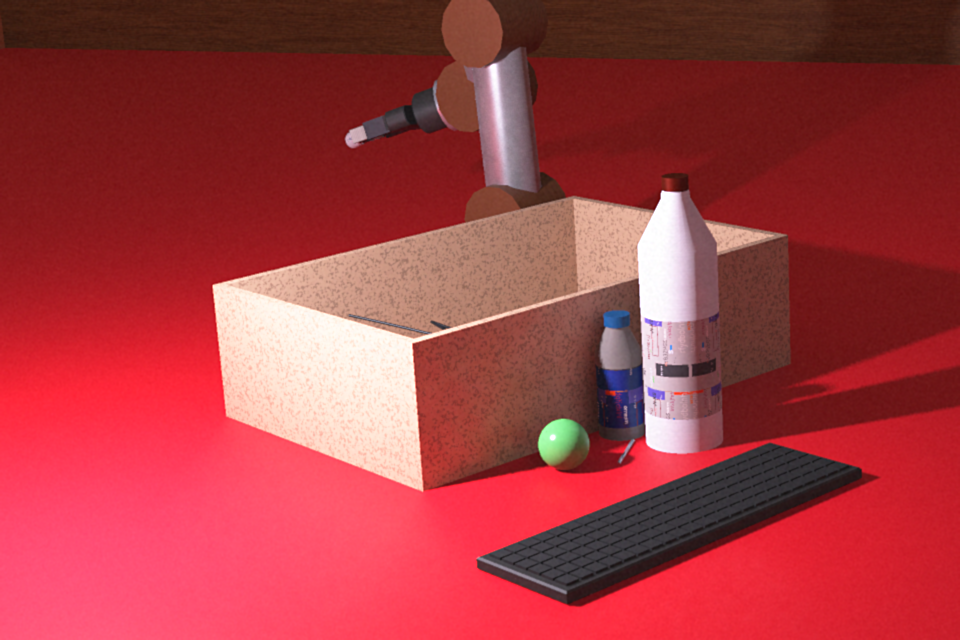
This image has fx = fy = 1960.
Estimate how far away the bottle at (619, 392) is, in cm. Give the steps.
Real size ≈ 15.2 cm
Edge pixels: (616, 310), (622, 440)
Apparent size = √((622 − 616)² + (440 − 310)²) = 130 px
Depth = focal length × real size ÷ apparent size = 1960 × 15.2 ÷ 130 = 229.2 cm
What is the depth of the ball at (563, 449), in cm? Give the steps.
Real size ≈ 5.5 cm
Edge pixels: (563, 419), (563, 469)
Apparent size = 469 − 419 = 50 px
Depth = focal length × real size ÷ apparent size = 1960 × 5.5 ÷ 50 = 215.6 cm
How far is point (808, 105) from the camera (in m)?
4.308
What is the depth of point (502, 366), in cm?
219.1
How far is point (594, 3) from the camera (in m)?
5.152
